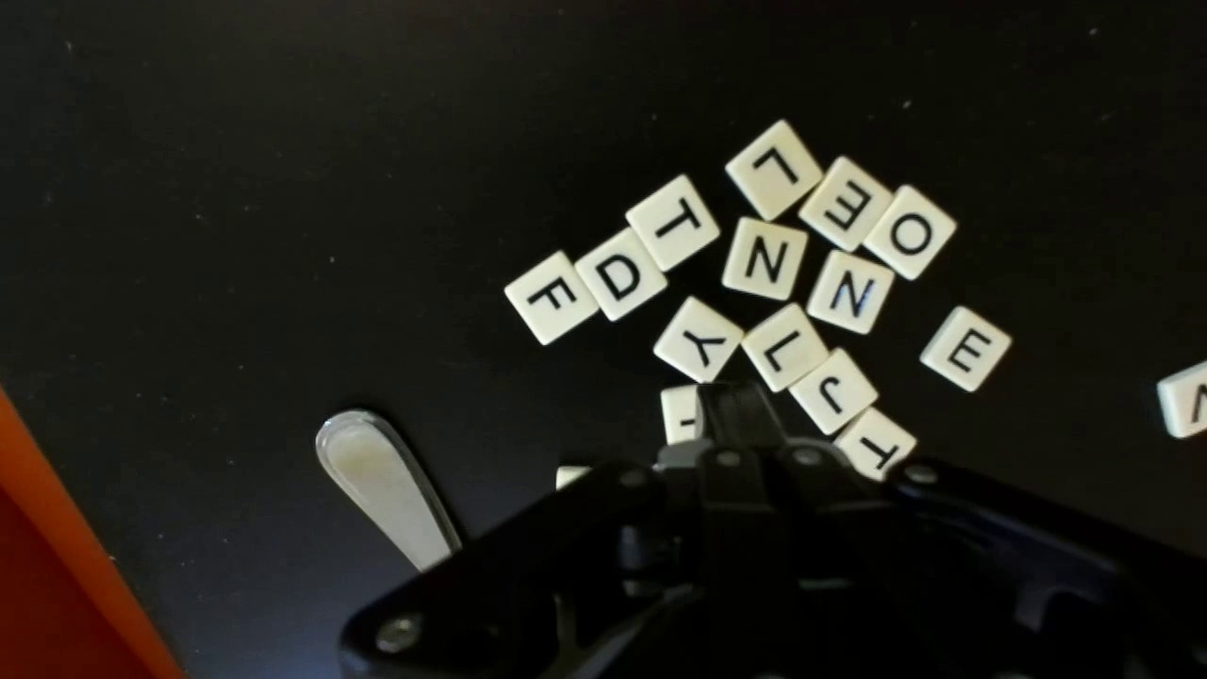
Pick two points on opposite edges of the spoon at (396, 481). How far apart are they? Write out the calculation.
True size ~ 2.2 cm
Opposite edges: (362, 511), (419, 462)
Size in pixels = sqrt((419 - 362)**2 + (511 - 462)**2) = 75 px
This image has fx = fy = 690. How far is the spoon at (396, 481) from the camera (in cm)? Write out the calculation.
Depth = focal length * true size / size in pixels = 690 * 2.2 / 75 = 20.2 cm
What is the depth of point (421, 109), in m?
0.172
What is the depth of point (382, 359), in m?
0.188
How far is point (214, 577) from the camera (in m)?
0.204
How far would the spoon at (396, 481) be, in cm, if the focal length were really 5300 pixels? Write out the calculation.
Depth = focal length * true size / size in pixels = 5300 * 2.2 / 75 = 155.5 cm
